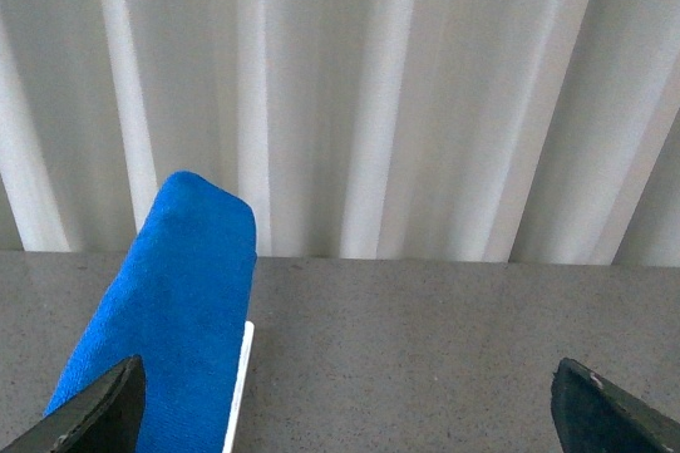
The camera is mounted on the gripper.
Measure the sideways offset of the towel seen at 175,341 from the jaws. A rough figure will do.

79 millimetres to the left

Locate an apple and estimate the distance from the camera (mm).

not in view

